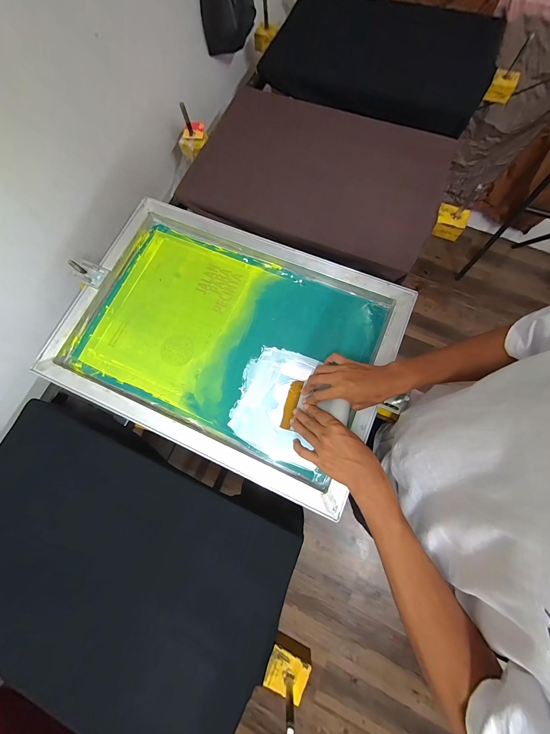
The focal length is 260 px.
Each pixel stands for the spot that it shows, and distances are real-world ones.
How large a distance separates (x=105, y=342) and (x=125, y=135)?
0.649m

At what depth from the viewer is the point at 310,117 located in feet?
2.329

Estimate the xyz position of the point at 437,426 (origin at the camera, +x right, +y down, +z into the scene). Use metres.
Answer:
(0.205, 0.075, 0.321)

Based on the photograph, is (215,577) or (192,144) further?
(192,144)

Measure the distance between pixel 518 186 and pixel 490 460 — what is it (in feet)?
5.782

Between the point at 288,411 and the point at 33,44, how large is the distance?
959 millimetres

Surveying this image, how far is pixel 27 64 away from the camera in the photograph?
1.892 ft

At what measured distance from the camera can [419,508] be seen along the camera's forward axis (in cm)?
34.6

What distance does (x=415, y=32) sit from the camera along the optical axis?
28.76 inches

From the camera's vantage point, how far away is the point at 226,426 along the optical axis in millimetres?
502

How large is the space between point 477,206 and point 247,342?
1.729 metres

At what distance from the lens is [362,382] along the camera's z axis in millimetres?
404

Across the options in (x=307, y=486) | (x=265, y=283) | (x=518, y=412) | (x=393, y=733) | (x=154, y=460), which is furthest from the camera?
(x=393, y=733)

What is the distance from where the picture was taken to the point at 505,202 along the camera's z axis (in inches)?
53.82

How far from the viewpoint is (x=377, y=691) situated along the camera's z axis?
3.515 feet

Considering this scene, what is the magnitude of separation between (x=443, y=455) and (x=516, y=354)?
0.177 m

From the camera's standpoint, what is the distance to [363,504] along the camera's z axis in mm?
340

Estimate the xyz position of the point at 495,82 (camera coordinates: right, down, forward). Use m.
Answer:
(0.617, -0.795, 0.716)

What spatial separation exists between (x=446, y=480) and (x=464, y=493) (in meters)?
0.032

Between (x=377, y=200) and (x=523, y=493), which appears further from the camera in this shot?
(x=377, y=200)

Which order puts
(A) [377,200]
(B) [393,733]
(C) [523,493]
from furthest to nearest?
(B) [393,733] > (A) [377,200] > (C) [523,493]

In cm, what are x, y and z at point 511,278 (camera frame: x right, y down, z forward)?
(140.1, -52.3, 151.2)
